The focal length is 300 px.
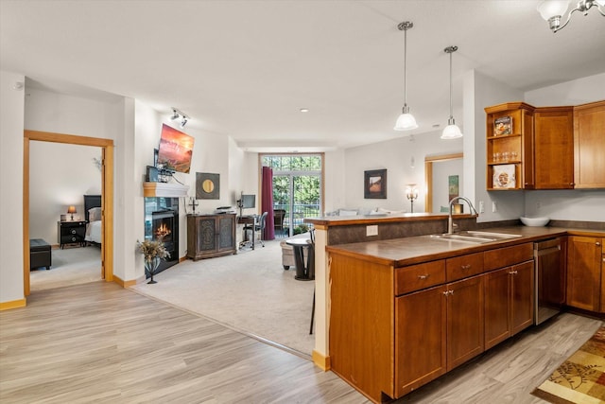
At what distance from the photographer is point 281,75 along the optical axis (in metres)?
3.56

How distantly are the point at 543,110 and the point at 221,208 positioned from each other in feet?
18.7

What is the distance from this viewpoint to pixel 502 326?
2.34m

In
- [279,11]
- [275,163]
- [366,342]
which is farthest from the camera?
[275,163]

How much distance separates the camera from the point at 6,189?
3.46m

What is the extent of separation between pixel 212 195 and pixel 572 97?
614cm

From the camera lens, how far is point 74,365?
2.29 m

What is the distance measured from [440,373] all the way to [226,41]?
10.1 ft

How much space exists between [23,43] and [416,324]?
13.2 ft

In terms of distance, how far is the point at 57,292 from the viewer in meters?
4.06

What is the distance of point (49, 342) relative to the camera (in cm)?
266

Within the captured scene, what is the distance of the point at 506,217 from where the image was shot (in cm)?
377

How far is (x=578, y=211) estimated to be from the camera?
363cm

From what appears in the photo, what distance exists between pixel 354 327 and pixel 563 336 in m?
2.15

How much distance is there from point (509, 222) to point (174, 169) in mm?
5089

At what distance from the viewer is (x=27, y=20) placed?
2445 mm

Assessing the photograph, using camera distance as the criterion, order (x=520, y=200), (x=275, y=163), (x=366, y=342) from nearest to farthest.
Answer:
(x=366, y=342) < (x=520, y=200) < (x=275, y=163)

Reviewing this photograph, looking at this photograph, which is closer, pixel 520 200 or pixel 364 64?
pixel 364 64

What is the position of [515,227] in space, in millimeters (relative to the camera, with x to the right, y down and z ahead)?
(2546, 305, 3643)

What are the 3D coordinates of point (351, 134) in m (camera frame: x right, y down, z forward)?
(1.12, -1.55, 7.04)

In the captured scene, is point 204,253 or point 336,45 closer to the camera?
point 336,45

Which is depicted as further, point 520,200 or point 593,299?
point 520,200

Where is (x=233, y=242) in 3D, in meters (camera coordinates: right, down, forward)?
(-1.53, 0.91, 6.79)
